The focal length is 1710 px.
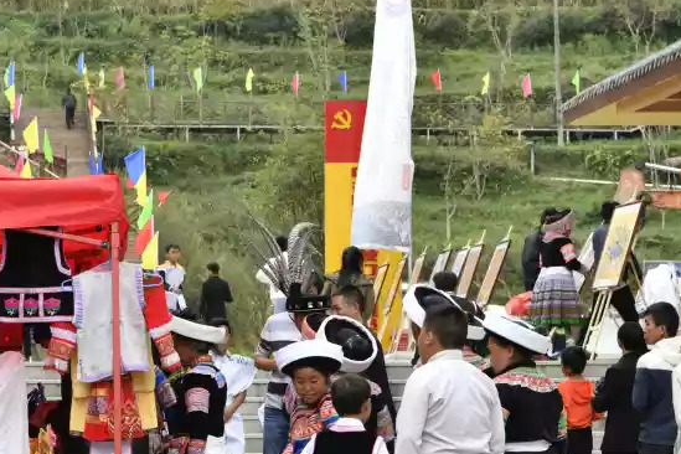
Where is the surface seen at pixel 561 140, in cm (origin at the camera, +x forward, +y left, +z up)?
(5023, -642, 251)

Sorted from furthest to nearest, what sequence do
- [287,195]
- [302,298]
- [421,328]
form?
[287,195] → [302,298] → [421,328]

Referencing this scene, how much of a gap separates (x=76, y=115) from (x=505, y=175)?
495 inches

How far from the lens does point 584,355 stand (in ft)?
45.7

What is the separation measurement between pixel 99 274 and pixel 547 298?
391 inches

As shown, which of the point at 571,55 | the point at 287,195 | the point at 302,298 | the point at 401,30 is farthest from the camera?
the point at 571,55

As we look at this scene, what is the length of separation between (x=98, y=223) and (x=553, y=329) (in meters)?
10.4

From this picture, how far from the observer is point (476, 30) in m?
59.5

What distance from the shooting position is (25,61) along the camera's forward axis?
56.1 metres

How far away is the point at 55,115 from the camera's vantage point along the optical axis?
163 feet

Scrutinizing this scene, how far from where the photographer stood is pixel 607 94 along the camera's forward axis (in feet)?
77.2

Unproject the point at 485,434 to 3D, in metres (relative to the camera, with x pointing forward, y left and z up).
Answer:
(7.67, -0.65, -0.93)

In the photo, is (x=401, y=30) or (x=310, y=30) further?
(x=310, y=30)

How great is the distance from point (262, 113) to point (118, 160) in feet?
21.8

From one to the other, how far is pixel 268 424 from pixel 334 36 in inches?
1909

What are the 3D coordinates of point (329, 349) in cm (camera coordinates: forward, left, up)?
(824, 5, -59)

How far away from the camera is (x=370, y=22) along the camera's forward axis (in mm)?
59181

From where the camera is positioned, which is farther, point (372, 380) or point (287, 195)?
point (287, 195)

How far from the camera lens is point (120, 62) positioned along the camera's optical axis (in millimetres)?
56303

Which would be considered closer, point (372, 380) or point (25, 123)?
point (372, 380)

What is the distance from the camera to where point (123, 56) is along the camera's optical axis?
56931 mm

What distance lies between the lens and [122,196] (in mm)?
8472

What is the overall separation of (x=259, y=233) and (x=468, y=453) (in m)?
29.1
